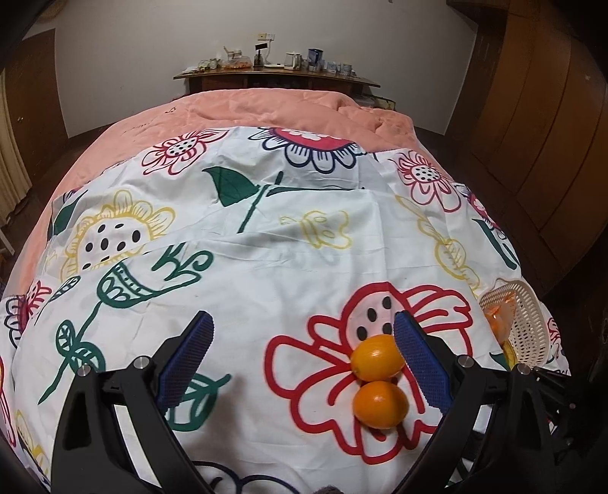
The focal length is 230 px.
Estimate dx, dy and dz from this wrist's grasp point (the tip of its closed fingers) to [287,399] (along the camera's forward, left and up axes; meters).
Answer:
(0.006, 0.009, -0.068)

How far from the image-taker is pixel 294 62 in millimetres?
1715

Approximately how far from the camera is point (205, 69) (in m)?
1.744

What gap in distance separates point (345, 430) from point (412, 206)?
0.977 ft

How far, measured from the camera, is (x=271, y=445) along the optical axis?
106 millimetres

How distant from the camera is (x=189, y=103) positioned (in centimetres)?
83.5

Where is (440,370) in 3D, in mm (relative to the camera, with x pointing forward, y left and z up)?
(66, -51, -44)

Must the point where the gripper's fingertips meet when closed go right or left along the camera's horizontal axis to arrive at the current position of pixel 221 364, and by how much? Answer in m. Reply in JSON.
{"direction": "left", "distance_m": 0.054}

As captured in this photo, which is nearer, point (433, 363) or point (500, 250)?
point (433, 363)

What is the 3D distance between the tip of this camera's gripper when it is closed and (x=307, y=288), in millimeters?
77

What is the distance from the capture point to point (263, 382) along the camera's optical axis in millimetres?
141

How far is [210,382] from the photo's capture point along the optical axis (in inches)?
4.81

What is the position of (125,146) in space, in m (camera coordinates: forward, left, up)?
(0.617, 0.649, 0.379)

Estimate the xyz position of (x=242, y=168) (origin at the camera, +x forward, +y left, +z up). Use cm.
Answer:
(37.3, 10.1, 13.7)

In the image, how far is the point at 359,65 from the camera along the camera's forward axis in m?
2.000

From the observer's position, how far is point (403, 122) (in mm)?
1071

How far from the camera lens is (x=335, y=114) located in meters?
0.658

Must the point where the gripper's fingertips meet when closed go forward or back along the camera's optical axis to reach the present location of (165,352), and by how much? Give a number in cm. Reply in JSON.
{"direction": "back", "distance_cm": 5.5}

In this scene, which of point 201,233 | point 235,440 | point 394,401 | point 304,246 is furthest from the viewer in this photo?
point 201,233

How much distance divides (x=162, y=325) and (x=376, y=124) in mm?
975

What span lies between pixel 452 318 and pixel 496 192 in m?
2.103

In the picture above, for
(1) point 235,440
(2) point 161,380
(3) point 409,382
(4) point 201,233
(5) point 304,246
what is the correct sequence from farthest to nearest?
(4) point 201,233
(5) point 304,246
(3) point 409,382
(1) point 235,440
(2) point 161,380

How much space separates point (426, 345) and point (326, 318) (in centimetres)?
11.6

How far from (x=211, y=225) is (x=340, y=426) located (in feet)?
0.866

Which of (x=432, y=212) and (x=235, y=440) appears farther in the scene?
(x=432, y=212)

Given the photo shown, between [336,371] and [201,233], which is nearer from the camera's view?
[336,371]

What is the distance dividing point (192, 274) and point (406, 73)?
10.404 feet
